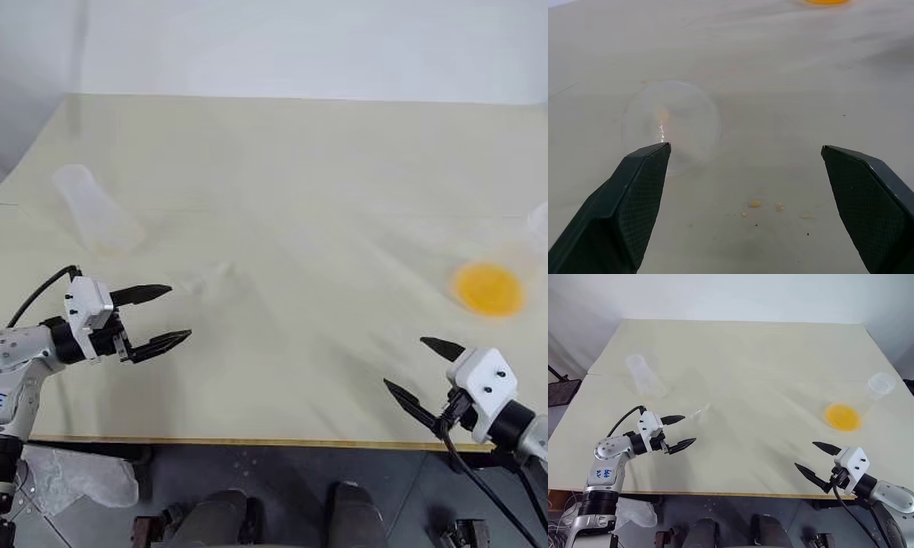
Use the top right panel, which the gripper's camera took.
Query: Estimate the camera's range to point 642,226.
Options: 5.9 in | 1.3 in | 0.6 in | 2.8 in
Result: 2.8 in
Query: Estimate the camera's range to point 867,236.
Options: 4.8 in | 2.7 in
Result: 2.7 in
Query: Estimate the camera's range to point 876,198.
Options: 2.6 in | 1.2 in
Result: 2.6 in
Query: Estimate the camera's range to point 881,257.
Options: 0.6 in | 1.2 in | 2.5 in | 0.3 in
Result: 2.5 in
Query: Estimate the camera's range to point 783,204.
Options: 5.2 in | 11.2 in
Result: 5.2 in
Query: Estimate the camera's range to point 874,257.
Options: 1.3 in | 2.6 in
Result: 2.6 in
